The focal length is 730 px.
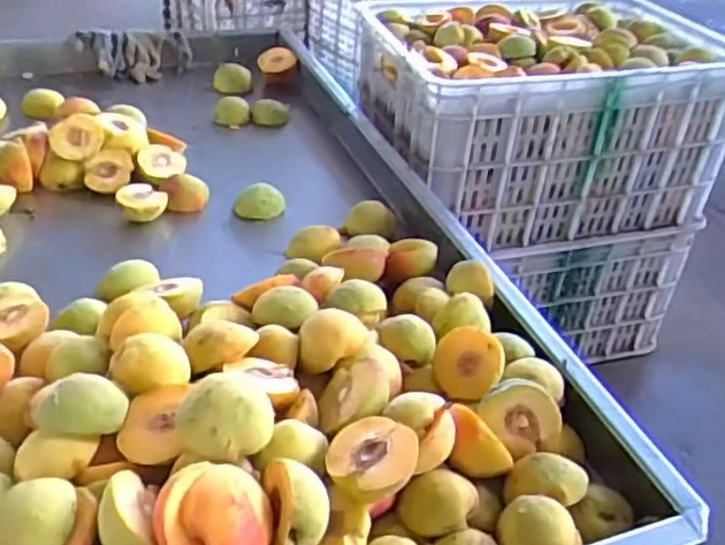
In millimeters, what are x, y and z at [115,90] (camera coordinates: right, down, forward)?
(-419, -308, 1236)

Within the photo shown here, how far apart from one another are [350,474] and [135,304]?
0.249m

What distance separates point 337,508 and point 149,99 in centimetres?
94.0

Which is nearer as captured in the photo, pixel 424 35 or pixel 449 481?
pixel 449 481

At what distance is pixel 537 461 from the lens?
55.9 cm

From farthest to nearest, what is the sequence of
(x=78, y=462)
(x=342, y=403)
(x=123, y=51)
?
(x=123, y=51)
(x=342, y=403)
(x=78, y=462)

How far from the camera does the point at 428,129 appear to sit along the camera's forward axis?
1.013 meters

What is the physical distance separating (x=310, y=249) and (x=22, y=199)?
14.74 inches

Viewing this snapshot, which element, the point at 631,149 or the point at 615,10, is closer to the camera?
the point at 631,149

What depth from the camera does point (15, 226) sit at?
87.3 centimetres

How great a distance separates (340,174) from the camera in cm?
110.1

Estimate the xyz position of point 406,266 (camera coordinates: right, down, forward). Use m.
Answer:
(0.048, -0.006, 0.783)

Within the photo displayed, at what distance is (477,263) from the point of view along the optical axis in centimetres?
74.8

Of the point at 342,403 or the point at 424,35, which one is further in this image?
the point at 424,35

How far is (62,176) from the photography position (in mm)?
927

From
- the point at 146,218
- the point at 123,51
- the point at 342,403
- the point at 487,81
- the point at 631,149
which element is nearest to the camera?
the point at 342,403

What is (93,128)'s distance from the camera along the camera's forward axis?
93.1 cm

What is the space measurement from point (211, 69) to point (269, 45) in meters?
0.120

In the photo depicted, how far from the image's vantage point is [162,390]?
0.540 meters

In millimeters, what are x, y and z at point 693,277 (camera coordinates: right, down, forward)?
(1152, 16, 2545)

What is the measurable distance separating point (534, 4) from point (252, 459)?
44.84 inches

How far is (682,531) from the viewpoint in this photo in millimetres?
505

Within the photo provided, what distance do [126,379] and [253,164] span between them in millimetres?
611
